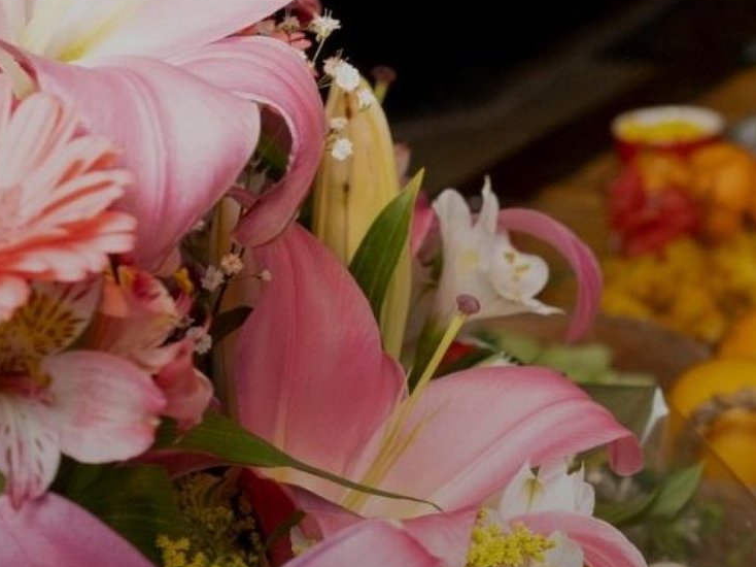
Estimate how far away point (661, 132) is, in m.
2.72
